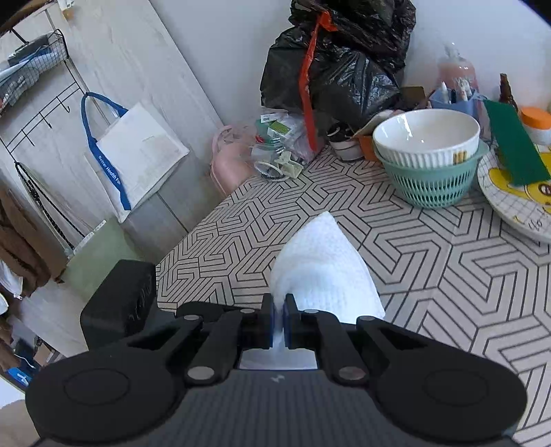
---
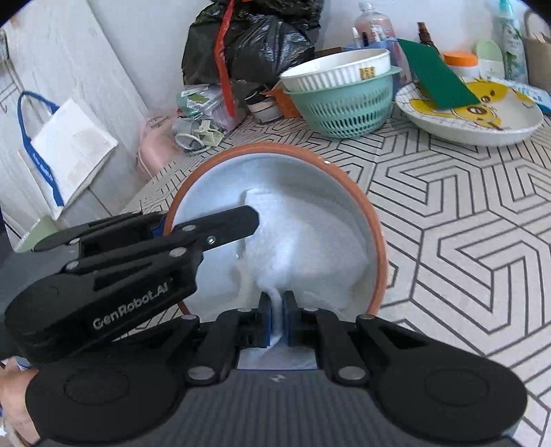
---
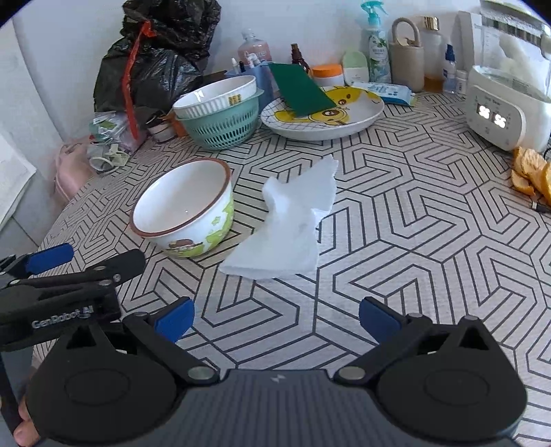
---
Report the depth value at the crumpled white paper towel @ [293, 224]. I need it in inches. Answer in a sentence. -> The depth is 10 inches.
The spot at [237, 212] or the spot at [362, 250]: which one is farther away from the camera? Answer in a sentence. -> The spot at [237, 212] is further.
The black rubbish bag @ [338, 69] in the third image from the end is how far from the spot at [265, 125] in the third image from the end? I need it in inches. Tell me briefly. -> Estimated: 8 inches.
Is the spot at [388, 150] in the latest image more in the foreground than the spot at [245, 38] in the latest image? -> Yes
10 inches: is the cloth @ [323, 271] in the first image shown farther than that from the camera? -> No
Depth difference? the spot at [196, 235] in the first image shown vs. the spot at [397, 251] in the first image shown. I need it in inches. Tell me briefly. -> 11 inches farther.
